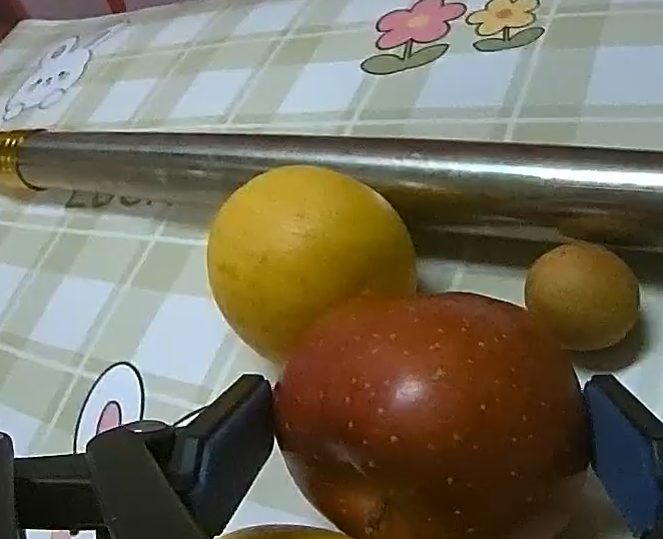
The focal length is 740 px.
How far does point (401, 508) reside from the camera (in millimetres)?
119

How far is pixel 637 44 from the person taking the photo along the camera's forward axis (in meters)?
0.24

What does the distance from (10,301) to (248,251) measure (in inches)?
6.75

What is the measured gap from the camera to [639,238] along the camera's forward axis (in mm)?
176

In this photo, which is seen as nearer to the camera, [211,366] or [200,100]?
[211,366]

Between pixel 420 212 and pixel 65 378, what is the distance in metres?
0.14

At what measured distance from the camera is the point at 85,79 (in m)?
0.42

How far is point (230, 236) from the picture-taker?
0.647 feet

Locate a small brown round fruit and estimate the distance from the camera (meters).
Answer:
(581,296), 0.170 meters

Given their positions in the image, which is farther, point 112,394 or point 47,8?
point 47,8

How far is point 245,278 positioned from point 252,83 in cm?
16.3

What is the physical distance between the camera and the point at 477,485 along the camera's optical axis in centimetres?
11.4

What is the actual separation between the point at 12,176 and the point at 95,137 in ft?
0.24

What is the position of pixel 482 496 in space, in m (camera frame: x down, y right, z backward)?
(0.036, 0.023, -0.114)

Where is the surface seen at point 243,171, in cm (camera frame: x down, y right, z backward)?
(-3.2, -3.0, -25.0)

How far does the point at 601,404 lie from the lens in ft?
0.39

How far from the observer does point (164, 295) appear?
26.7cm

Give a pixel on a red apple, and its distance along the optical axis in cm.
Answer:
[434, 419], 11.5 cm

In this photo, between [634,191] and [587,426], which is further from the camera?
[634,191]
